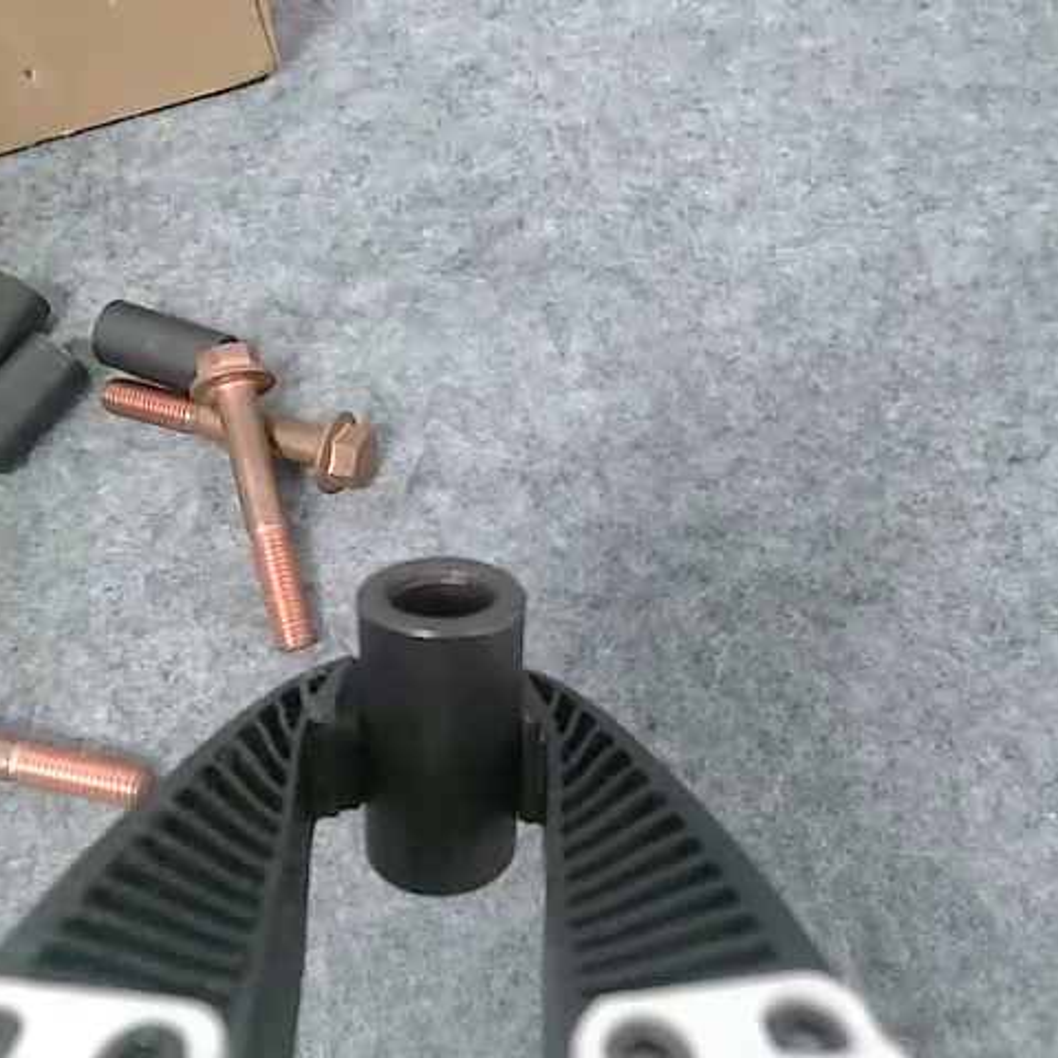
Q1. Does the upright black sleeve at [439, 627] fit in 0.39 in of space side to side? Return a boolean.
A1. false

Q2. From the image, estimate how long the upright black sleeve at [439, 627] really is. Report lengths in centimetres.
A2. approximately 4 cm

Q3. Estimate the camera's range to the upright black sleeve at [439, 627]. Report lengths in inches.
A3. approximately 5 in

